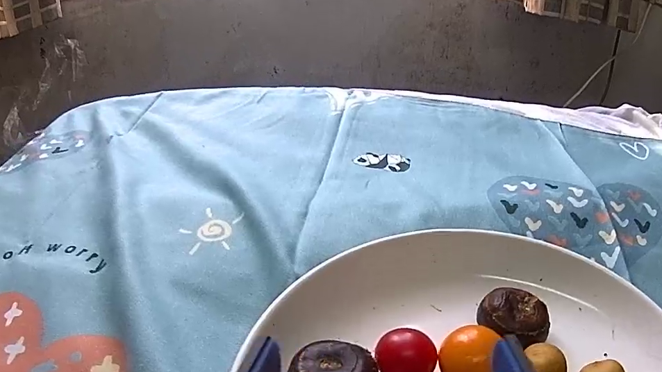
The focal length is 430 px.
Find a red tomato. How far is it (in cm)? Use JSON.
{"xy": [405, 354], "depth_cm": 20.1}
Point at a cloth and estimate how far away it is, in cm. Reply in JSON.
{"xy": [108, 272], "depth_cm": 23.5}
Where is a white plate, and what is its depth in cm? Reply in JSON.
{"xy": [428, 282], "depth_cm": 26.1}
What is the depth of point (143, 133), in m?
0.411
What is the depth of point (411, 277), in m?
0.260
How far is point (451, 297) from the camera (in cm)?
25.9
